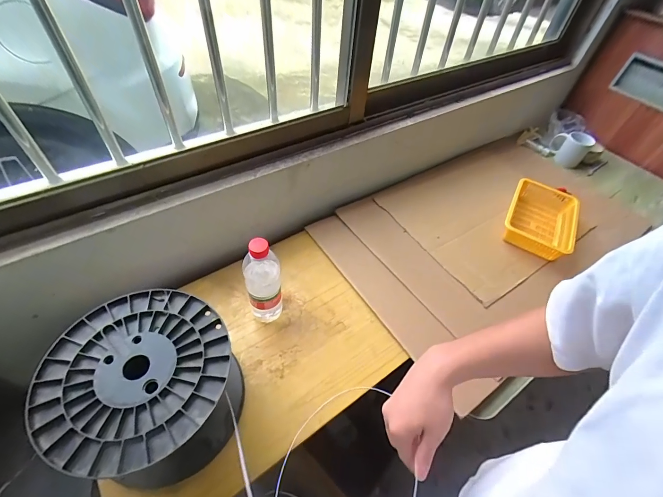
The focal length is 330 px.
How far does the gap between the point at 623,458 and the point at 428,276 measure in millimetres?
571

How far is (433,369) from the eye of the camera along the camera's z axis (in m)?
0.378

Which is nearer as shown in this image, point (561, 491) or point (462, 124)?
point (561, 491)

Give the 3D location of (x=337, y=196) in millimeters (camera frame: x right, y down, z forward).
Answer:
(16, -143, 906)

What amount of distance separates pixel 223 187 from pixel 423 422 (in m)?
0.545

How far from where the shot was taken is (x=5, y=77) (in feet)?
3.682

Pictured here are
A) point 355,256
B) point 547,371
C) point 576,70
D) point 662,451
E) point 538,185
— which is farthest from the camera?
point 576,70

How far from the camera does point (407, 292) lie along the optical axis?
737mm

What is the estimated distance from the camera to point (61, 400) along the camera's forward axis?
41.4 centimetres

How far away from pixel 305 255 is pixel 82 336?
1.464 feet

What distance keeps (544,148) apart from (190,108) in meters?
1.636

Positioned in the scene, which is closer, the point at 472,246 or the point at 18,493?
the point at 18,493

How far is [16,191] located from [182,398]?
0.532 metres

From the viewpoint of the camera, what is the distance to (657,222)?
1040mm

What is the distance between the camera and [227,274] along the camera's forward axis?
0.734 meters

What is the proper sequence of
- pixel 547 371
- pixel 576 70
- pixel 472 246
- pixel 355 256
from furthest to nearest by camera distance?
pixel 576 70, pixel 472 246, pixel 355 256, pixel 547 371

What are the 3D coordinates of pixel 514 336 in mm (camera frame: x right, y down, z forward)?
(213, 102, 380)

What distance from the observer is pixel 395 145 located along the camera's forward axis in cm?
89.4

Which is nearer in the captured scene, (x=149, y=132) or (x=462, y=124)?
(x=462, y=124)

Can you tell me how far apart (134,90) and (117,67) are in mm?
87

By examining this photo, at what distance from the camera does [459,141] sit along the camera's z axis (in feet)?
3.491

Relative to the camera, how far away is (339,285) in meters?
0.740

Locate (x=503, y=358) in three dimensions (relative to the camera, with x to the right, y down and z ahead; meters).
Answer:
(0.199, 0.127, 0.377)
